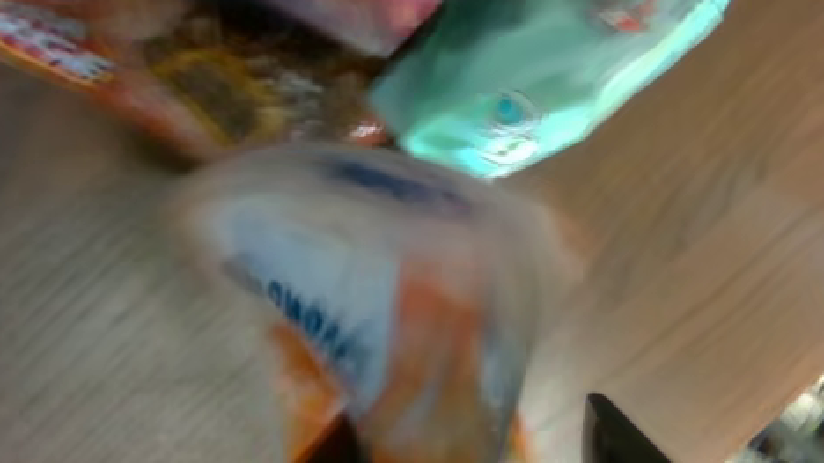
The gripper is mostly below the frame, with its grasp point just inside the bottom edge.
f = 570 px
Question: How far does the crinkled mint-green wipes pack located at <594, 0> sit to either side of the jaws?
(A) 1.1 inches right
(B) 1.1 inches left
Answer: A

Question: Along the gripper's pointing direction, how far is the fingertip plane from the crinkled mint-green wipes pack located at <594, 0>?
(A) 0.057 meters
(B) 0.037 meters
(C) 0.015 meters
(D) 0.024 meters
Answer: A

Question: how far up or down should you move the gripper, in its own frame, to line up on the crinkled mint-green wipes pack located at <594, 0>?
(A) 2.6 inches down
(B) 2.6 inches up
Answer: B

